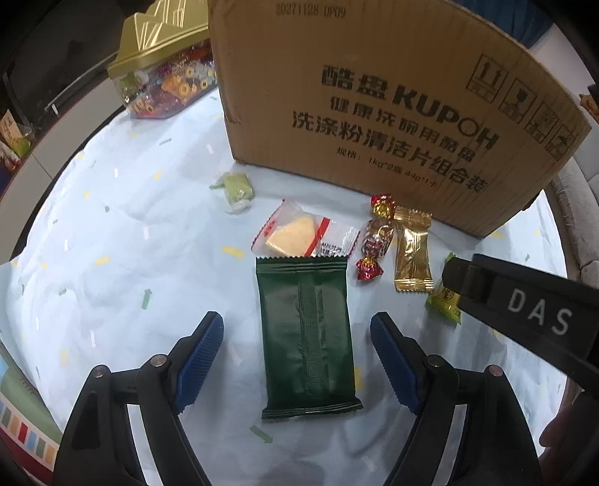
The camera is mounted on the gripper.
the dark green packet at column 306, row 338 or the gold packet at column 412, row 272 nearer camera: The dark green packet
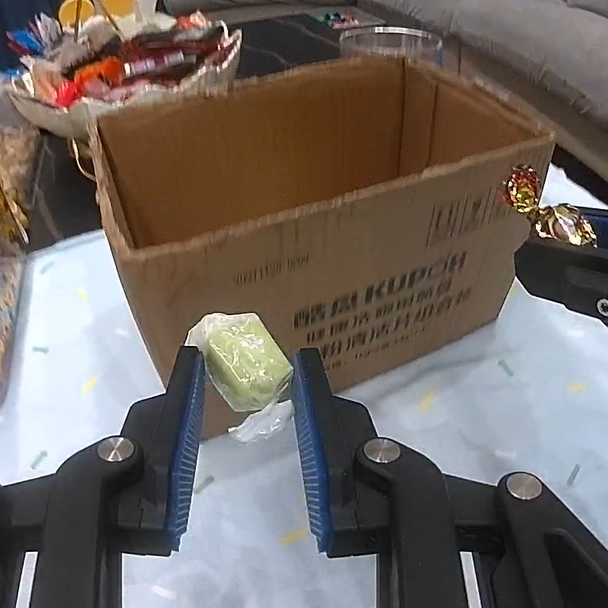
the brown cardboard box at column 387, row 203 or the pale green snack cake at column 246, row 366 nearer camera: The pale green snack cake
